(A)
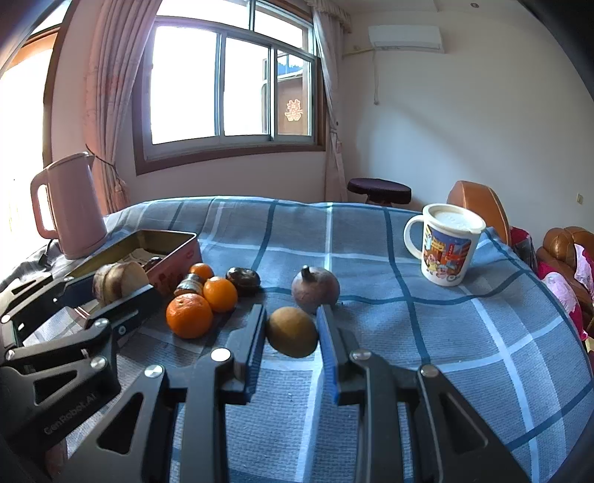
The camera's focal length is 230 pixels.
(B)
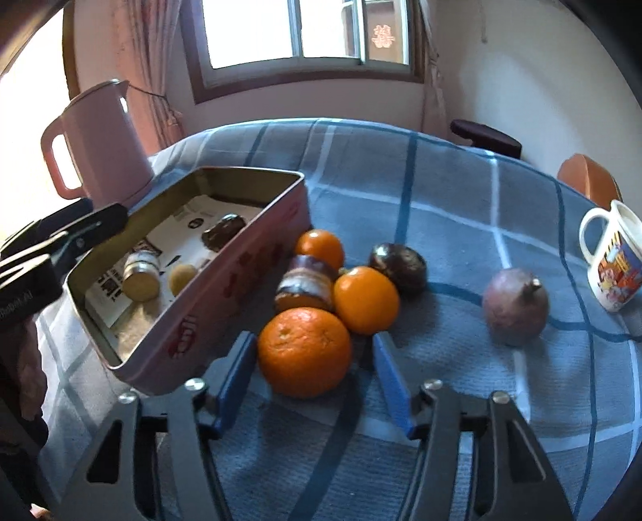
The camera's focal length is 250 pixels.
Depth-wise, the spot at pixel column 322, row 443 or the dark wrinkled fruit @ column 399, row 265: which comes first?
spot at pixel column 322, row 443
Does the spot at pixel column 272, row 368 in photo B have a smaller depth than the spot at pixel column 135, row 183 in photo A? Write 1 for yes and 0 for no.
1
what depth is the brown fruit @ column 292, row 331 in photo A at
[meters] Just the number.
0.105
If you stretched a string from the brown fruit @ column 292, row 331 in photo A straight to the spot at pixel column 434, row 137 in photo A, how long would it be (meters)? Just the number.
2.485
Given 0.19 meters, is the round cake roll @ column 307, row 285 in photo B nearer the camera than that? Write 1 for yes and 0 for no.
1
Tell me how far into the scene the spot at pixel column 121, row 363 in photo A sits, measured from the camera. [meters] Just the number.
0.155
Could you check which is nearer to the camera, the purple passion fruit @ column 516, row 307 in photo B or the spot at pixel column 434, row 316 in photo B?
purple passion fruit @ column 516, row 307 in photo B
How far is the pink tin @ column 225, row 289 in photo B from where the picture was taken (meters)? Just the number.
0.142
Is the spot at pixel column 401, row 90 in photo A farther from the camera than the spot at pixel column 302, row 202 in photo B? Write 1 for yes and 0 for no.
1
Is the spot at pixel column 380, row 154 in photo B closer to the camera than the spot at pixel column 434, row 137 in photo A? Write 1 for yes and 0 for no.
1
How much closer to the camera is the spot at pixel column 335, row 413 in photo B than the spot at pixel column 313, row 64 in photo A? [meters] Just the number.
1.616
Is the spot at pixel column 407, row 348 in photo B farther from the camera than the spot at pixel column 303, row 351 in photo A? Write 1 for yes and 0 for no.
1
